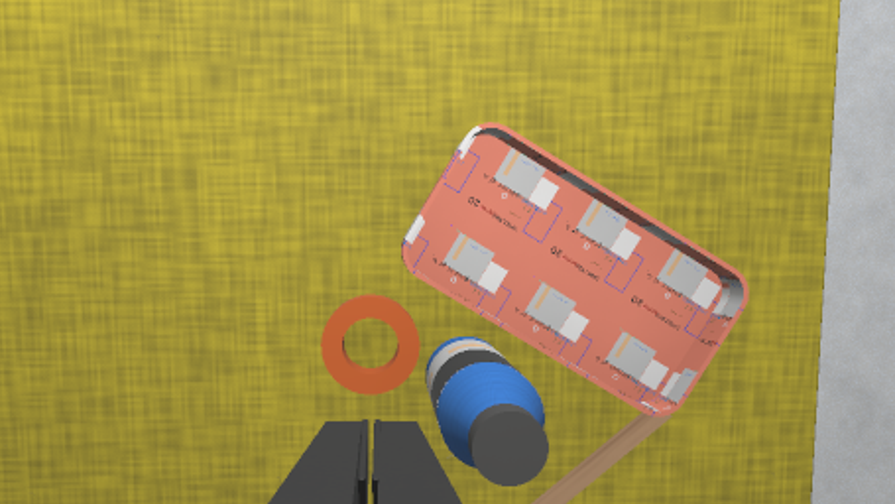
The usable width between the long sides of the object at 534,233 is 8.8 centimeters.
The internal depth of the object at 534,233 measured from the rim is 2.5 centimeters.
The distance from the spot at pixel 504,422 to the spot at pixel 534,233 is 16.9 centimeters.
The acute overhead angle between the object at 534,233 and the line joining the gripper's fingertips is 31°.
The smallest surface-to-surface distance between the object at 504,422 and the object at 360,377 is 0.8 centimeters.
